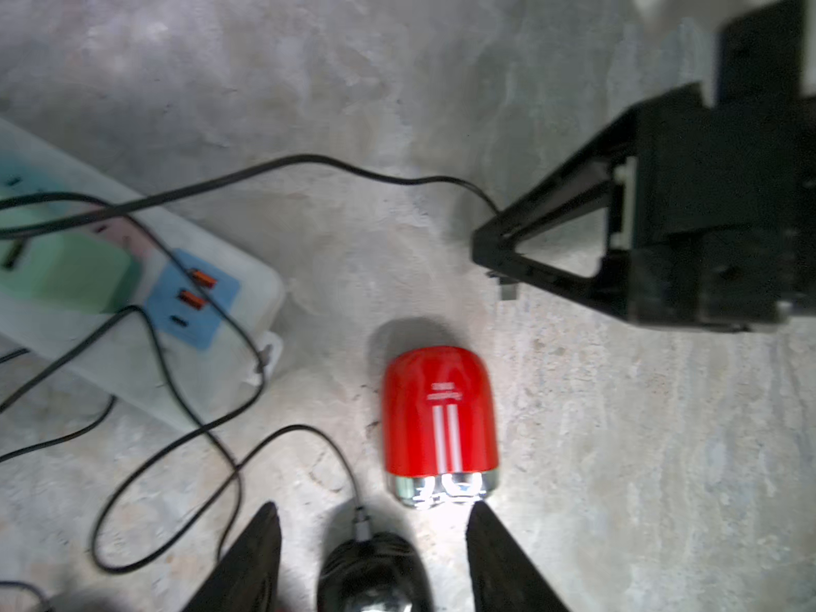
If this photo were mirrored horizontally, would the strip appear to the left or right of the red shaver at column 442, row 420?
Right
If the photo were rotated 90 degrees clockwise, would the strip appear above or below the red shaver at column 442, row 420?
Above
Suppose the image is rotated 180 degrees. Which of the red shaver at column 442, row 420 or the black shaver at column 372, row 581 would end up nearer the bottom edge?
The red shaver
